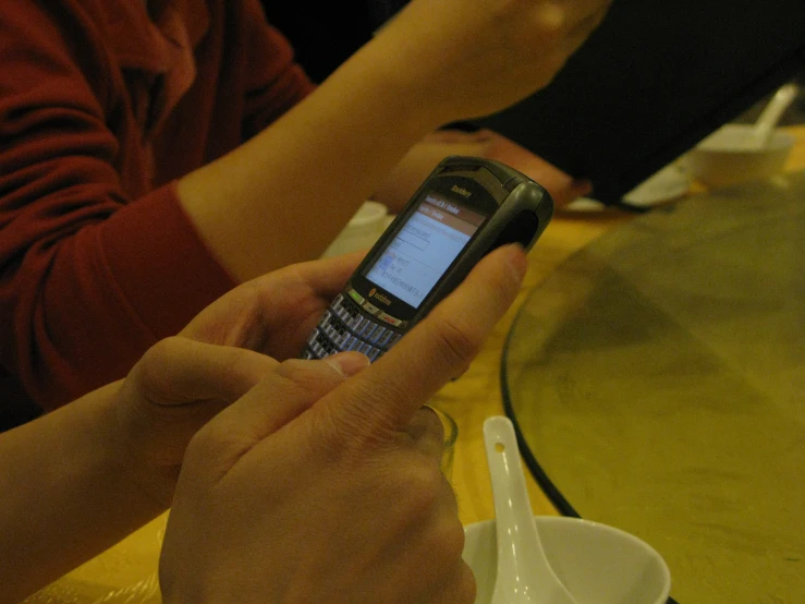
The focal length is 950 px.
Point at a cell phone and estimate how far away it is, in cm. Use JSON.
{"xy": [429, 252], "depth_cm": 30.9}
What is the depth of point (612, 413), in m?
0.395
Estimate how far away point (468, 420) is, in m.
0.406
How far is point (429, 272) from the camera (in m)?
0.306
